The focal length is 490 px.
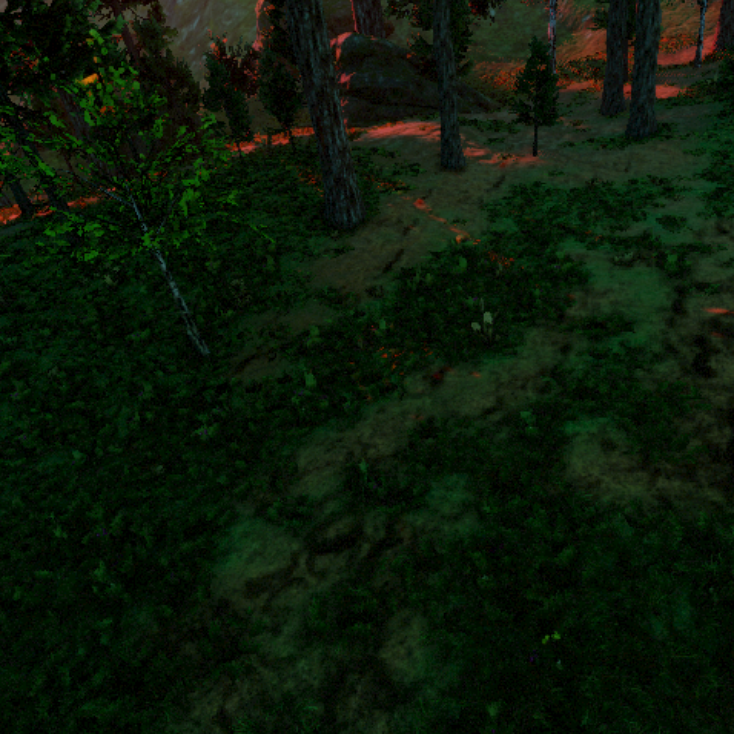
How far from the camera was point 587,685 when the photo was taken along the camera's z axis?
4.07 meters

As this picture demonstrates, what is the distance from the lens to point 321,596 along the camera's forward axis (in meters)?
5.66

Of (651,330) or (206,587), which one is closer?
(206,587)

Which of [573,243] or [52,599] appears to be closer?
[52,599]

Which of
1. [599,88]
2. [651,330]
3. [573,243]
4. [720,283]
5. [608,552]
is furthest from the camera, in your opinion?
[599,88]

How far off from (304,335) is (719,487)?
797 cm

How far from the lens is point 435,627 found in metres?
4.91

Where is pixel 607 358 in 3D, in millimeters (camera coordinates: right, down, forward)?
(4154, -134, 8326)

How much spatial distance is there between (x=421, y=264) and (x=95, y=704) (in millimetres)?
10861

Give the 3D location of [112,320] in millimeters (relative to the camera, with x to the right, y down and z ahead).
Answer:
(-6313, -1137, 12627)

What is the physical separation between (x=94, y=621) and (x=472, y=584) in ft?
15.7

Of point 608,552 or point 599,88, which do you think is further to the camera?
point 599,88

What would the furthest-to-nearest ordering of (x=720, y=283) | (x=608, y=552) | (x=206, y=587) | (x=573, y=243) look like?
(x=573, y=243)
(x=720, y=283)
(x=206, y=587)
(x=608, y=552)

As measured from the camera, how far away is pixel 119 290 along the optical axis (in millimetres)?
13423

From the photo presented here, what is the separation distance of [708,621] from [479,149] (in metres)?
19.5

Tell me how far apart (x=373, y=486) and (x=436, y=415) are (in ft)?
6.68

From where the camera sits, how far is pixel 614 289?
10.3 m

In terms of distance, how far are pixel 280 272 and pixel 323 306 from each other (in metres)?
2.16

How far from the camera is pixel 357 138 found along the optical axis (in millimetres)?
22035

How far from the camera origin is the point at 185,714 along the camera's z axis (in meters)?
4.88

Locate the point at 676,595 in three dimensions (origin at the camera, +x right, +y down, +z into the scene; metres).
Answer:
(3.05, 2.25, 4.59)

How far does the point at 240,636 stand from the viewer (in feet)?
18.0

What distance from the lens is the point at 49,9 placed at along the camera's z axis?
1325 centimetres
